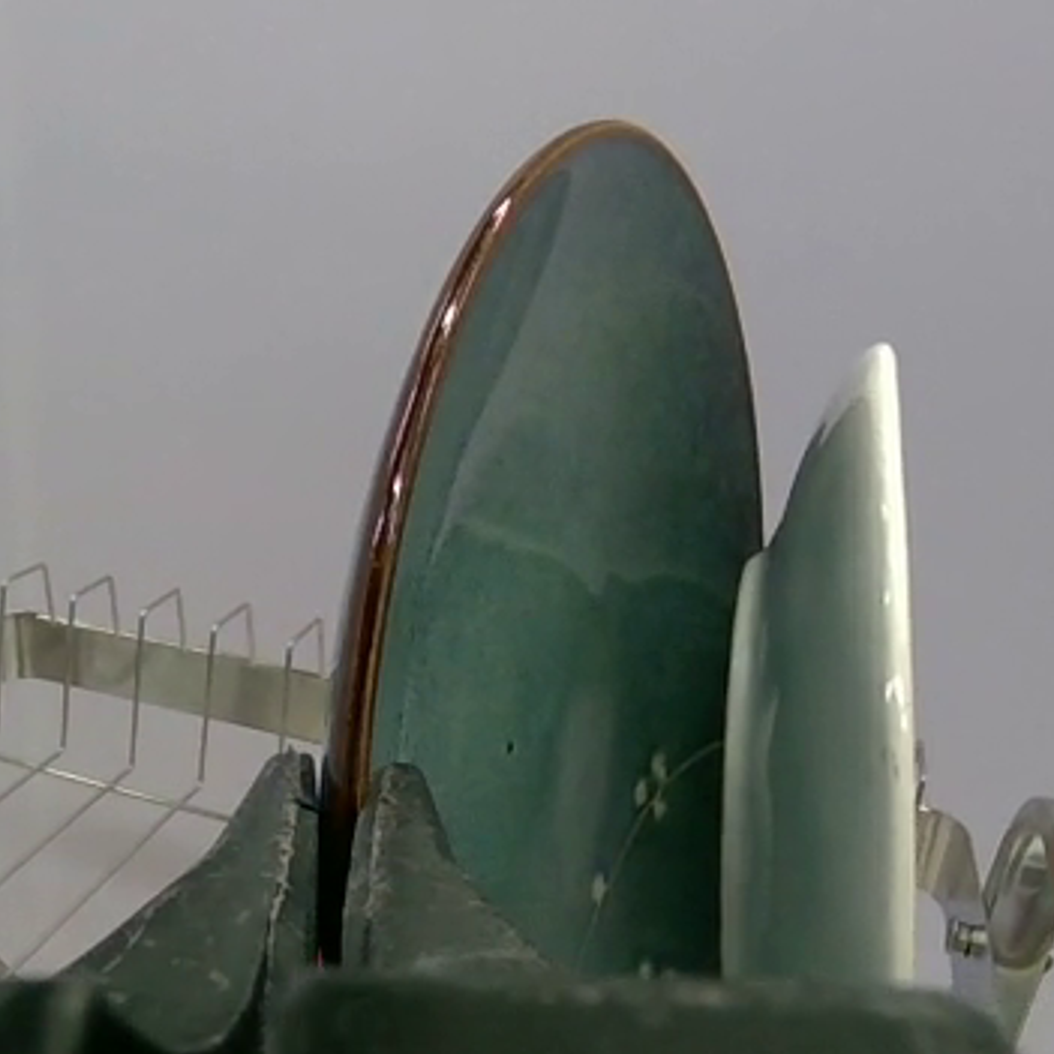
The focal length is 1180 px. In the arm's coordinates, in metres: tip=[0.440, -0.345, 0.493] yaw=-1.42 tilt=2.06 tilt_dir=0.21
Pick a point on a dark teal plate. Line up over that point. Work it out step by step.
Dark teal plate: at (563, 505)
Going straight down, the gripper lands at: (355, 786)
Error right in the picture: about 0.029 m
Error up in the picture: about 0.060 m
Picture right, in the arm's axes = (cos(yaw), sin(yaw)) = (cos(-1.42), sin(-1.42)) = (0.150, -0.989)
Picture up, in the arm's axes = (-sin(yaw), cos(yaw)) = (0.989, 0.150)
Move = error right * picture right + error up * picture up = 0.029 * (0.150, -0.989) + 0.060 * (0.989, 0.150) = (0.064, -0.020) m
Goal = tip + move = (0.440, -0.345) + (0.064, -0.020) = (0.504, -0.365) m
Length of the move = sqrt(0.064^2 + (-0.020)^2) = 0.067 m
Lined up before moving (within 0.02 m)? 0.067 >= 0.02, so no
